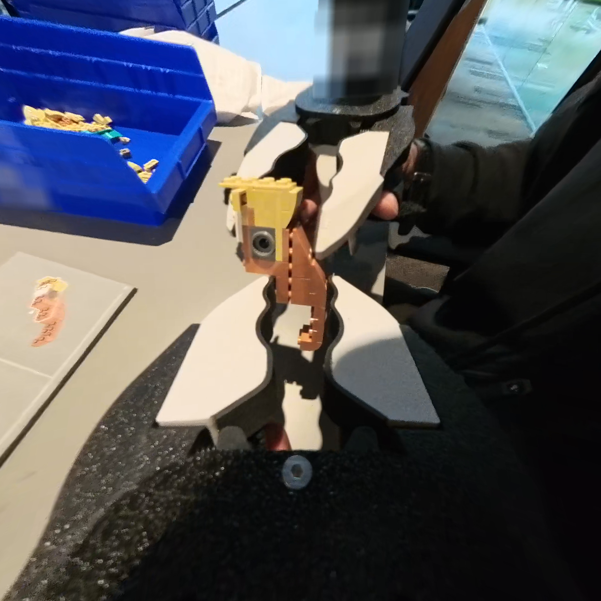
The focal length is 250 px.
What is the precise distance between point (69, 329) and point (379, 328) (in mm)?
258

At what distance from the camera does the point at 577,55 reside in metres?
2.86

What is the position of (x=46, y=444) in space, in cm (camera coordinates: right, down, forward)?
(-17.8, 10.1, 17.6)

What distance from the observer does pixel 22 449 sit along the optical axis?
0.17 meters

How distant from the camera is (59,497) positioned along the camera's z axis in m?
0.16

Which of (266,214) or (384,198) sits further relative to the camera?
(384,198)

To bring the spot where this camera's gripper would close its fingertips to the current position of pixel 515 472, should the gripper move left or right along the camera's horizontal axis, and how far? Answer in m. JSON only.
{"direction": "right", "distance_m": 0.046}

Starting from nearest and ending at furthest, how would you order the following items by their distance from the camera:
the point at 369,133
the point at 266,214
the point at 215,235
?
the point at 266,214, the point at 369,133, the point at 215,235

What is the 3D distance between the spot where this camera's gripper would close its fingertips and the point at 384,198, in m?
0.08

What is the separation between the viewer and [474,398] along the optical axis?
67 mm

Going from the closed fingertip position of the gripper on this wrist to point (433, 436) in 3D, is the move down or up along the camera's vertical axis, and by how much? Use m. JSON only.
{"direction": "down", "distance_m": 0.043}

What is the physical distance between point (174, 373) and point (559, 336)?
0.648 ft

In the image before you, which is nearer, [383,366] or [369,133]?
[383,366]

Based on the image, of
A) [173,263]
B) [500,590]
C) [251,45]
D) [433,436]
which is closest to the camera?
[500,590]

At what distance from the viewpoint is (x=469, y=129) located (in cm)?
219.7

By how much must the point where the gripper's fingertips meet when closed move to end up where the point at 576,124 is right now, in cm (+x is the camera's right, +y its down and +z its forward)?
(22.6, -13.3, 6.3)

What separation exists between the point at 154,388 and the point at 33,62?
519mm

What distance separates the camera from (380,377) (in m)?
0.07

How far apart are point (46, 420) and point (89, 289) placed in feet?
0.37

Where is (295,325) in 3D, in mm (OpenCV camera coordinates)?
(-5, 24, 241)

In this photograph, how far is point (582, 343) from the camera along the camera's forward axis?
132 millimetres

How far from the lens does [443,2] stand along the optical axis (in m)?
0.58

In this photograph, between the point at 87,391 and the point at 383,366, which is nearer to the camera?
the point at 383,366

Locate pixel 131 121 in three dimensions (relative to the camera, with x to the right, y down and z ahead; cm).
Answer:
(-24.8, -26.3, 37.0)

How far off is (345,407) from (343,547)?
3.1 cm

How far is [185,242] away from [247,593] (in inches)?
11.47

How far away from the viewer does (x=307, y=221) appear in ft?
0.55
